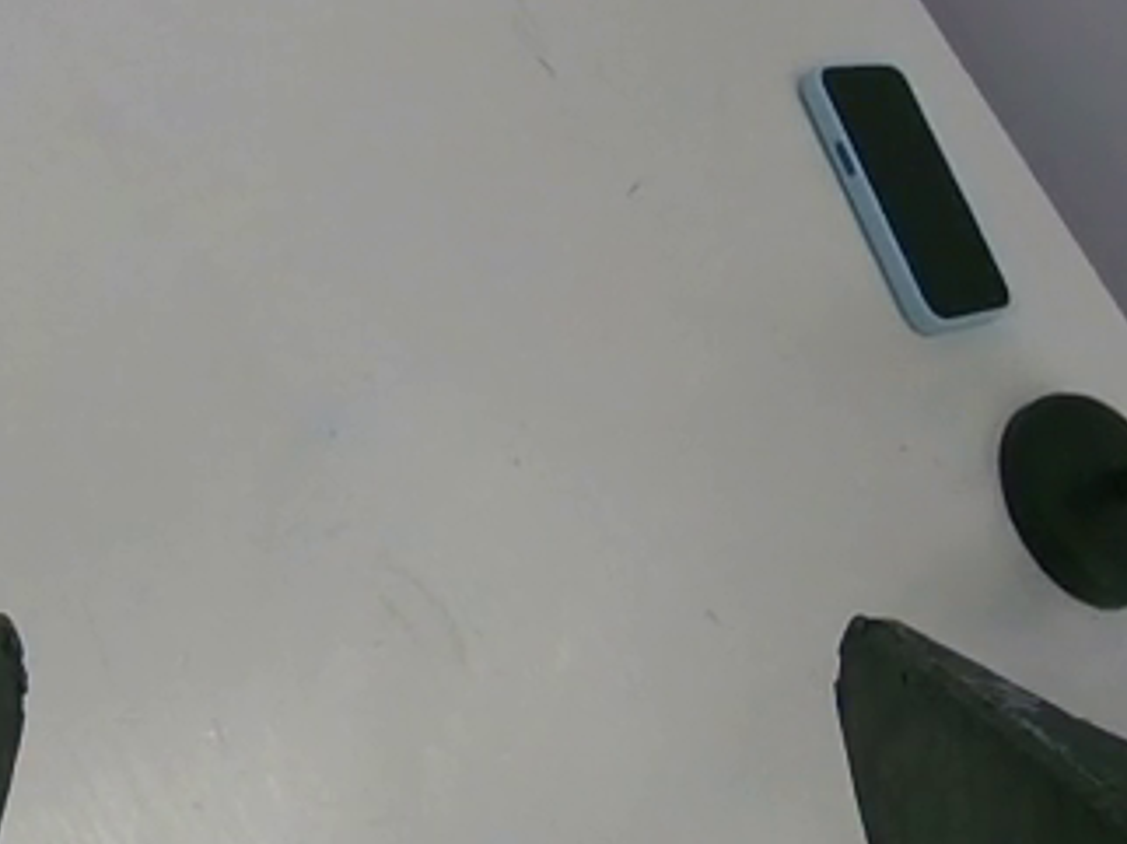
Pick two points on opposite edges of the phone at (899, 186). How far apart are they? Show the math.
Real span ≈ 14.6 cm
Endpoints: (843, 68), (966, 324)
Span in pixels = sqrt((966 - 843)^2 + (324 - 68)^2) = 284 px
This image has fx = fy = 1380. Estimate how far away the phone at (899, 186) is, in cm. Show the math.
Depth = focal length * real span / span in pixels = 1380 * 14.6 / 284 = 70.9 cm
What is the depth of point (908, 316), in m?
0.672
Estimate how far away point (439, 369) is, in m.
0.534
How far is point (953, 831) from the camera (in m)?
0.116
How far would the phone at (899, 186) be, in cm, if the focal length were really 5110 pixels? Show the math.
Depth = focal length * real span / span in pixels = 5110 * 14.6 / 284 = 262.7 cm
